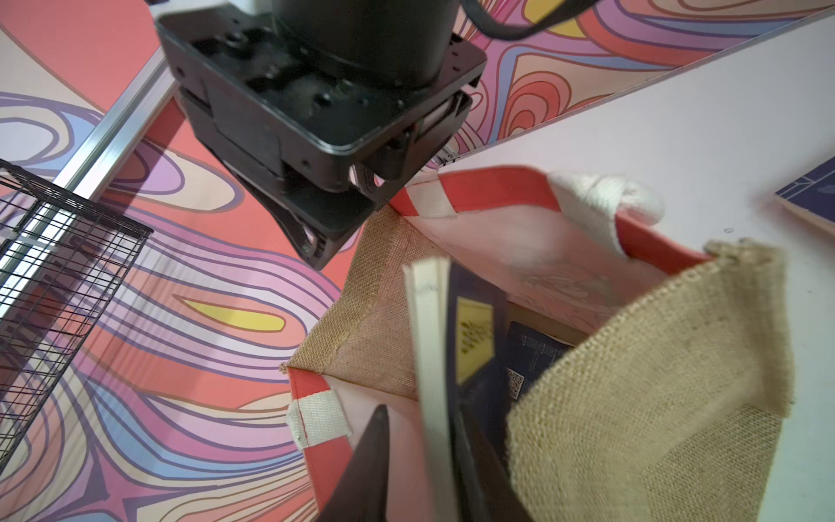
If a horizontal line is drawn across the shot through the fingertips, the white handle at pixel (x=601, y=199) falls above it.
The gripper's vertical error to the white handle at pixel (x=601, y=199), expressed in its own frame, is 5.7 cm up.
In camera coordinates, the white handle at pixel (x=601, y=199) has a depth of 10.9 cm.
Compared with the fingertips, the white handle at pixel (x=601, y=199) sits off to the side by 6.8 cm right.
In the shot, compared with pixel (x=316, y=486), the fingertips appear higher.
